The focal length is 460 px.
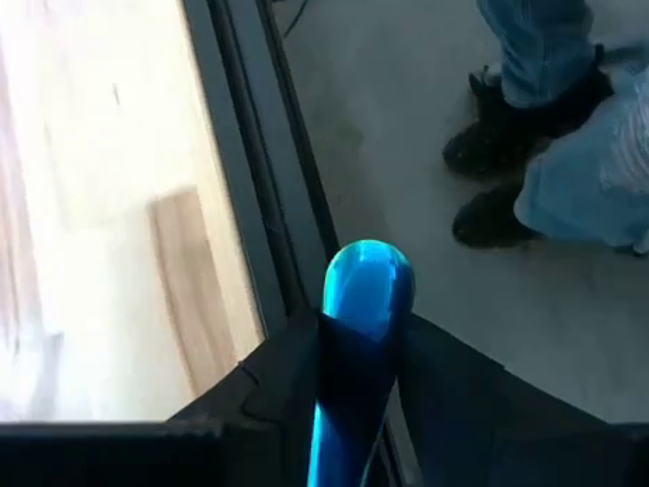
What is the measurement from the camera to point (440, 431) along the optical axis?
0.250 ft

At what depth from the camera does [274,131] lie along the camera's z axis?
12.5cm

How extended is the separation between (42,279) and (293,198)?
0.085 m

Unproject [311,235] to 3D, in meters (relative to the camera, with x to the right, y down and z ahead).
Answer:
(-0.003, -0.002, 0.119)

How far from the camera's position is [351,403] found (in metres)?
0.095

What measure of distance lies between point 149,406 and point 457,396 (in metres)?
0.093

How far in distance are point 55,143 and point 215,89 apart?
0.058 meters

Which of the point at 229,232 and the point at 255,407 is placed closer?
the point at 255,407

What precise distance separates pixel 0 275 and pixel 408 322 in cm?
13.2

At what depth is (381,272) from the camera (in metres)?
0.091

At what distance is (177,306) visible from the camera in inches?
4.99

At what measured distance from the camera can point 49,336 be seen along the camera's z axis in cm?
13.7

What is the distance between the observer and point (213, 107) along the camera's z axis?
129mm

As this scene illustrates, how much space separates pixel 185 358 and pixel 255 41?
0.299 feet

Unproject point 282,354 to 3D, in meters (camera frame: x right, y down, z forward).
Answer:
(-0.008, 0.020, 0.081)

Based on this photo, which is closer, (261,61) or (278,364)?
(278,364)

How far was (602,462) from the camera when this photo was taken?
4.0 centimetres

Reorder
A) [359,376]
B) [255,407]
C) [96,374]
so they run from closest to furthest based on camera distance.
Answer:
1. [255,407]
2. [359,376]
3. [96,374]

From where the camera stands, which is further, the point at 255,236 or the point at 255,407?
the point at 255,236

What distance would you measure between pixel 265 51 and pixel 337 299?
76mm

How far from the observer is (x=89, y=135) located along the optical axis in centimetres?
14.0

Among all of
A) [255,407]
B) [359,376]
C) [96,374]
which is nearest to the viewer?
[255,407]

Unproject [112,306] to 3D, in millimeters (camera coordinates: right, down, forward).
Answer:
(-63, 19, 132)
